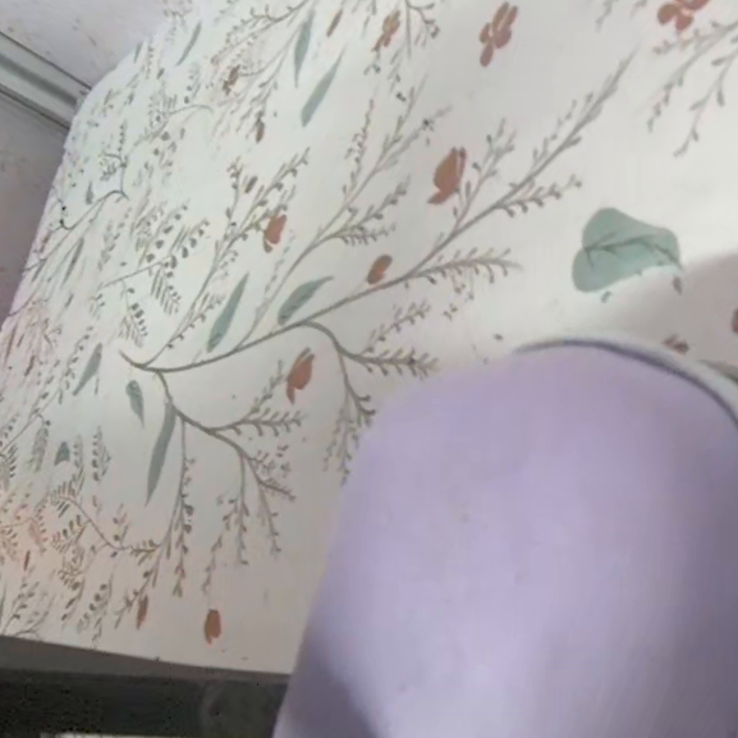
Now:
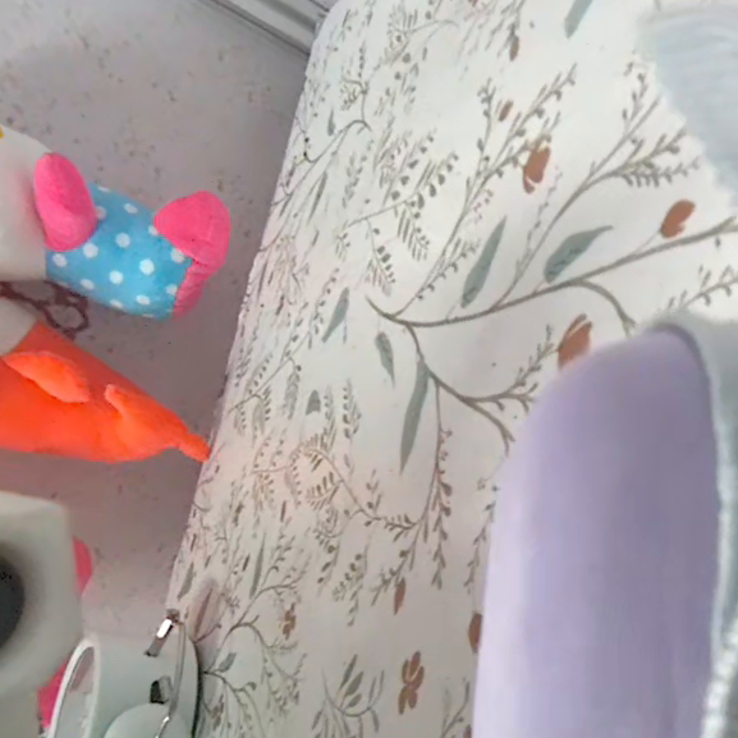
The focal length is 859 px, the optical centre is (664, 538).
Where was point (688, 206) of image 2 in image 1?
[387, 259]
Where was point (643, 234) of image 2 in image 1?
[355, 282]
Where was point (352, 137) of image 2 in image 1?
[110, 206]
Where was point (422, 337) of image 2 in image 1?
[171, 380]
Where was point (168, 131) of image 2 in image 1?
out of view
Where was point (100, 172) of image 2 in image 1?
out of view
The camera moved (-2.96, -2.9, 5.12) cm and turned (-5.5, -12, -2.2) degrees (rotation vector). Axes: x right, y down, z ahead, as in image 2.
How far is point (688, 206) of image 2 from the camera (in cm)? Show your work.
Match in image 1: (387, 259)
Lens distortion: small, but non-square pixels can throw off triangulation
Depth ≈ 19.6 cm
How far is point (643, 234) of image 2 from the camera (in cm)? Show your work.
Match in image 1: (355, 282)
Lens distortion: small, but non-square pixels can throw off triangulation
Depth ≈ 20.7 cm
